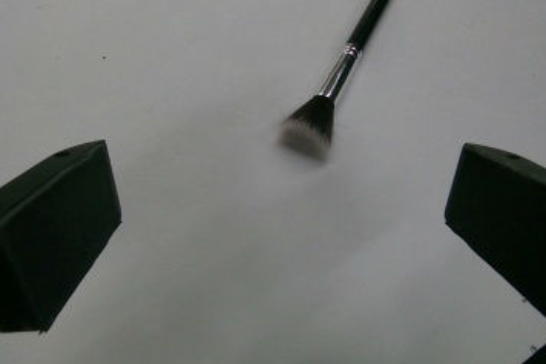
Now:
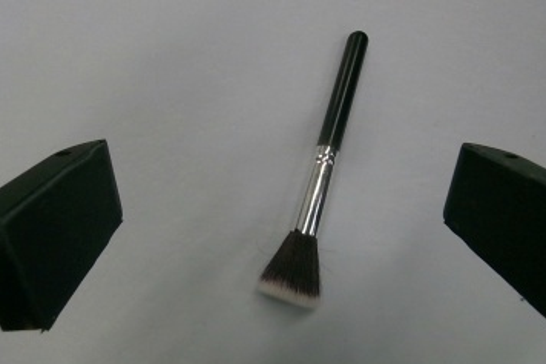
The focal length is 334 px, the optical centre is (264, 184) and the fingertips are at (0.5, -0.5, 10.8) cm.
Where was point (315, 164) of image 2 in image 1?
[342, 54]
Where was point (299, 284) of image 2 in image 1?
[316, 123]
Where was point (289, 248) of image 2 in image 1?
[309, 99]
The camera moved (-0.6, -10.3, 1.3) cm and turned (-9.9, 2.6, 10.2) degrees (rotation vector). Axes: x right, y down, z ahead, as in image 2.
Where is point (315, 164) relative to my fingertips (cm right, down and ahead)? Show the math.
Same point in image 1: (342, 54)
Lens distortion: small
With the camera's turn undone = (342, 54) rotated by (9.9, -2.6, -10.2) degrees = (301, -28)
Shift in y = -28 − 164 = -192 px
Pixels from centre = -28 − 184 = -212 px
Depth = (focal length × move down − pixels from centre × move ahead) ÷ shift = (334 × (-10.3) − (-212) × 1.3) ÷ (-192) = (-3440.2 − (-275.6)) ÷ (-192) = -3164.6 ÷ (-192) = 16.5 cm
Right of the camera = (x − centre x) × depth ÷ focal length = (315 − 264) × 16.5 ÷ 334 = 2.5 cm
Down from the camera = (y − centre y) × depth ÷ focal length = (164 − 184) × 16.5 ÷ 334 = -1.0 cm
From the fingertips = (right, down, depth) − fingertips = (2.5, -1.0, 16.5) − (0.5, -0.5, 10.8) = (2.0, -0.5, 5.7) cm
Would closing now pinch that exact spot? no
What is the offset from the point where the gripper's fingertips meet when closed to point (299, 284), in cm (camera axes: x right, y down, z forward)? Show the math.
Same point in image 1: (316, 123)
Lens distortion: small
With the camera's turn undone = (316, 123) rotated by (9.9, -2.6, -10.2) degrees = (285, 54)
Shift in y = 54 − 284 = -230 px
Pixels from centre = 54 − 184 = -130 px
Depth = (focal length × move down − pixels from centre × move ahead) ÷ shift = (334 × (-10.3) − (-130) × 1.3) ÷ (-230) = (-3440.2 − (-169)) ÷ (-230) = -3271.2 ÷ (-230) = 14.2 cm
Right of the camera = (x − centre x) × depth ÷ focal length = (299 − 264) × 14.2 ÷ 334 = 1.5 cm
Down from the camera = (y − centre y) × depth ÷ focal length = (284 − 184) × 14.2 ÷ 334 = 4.3 cm
From the fingertips = (right, down, depth) − fingertips = (1.5, 4.3, 14.2) − (0.5, -0.5, 10.8) = (1.0, 4.8, 3.4) cm
Would closing now pinch that exact spot? no
